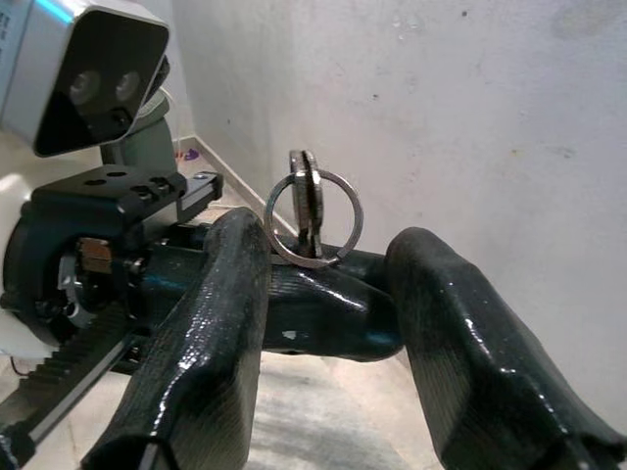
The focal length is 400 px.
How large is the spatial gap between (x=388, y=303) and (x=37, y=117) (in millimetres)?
96

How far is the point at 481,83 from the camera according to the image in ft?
2.064

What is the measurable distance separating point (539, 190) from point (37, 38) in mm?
656

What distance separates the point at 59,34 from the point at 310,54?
0.963 metres

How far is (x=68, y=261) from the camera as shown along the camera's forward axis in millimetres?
113

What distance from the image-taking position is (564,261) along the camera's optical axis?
606 mm

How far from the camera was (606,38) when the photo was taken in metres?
0.479

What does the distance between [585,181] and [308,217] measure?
0.582 meters

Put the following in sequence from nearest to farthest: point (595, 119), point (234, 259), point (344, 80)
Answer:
point (234, 259)
point (595, 119)
point (344, 80)

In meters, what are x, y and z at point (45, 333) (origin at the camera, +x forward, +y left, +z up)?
(0.114, 0.078, -0.030)

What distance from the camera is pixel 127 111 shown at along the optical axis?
4.89 inches

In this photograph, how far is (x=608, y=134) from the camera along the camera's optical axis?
1.664 feet

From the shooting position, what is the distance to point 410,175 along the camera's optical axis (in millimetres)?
819

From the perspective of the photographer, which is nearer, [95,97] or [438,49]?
[95,97]

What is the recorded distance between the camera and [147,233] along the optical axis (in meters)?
0.119

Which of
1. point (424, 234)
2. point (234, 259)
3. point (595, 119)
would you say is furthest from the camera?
point (595, 119)

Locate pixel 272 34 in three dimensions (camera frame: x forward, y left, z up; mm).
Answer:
(1077, 118, 527)

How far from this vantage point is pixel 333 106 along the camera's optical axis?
0.954 meters

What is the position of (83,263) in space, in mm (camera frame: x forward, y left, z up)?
(113, 66, -10)

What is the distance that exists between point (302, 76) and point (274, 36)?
155 mm

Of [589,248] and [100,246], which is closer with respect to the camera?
[100,246]

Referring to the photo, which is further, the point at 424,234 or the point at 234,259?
the point at 424,234
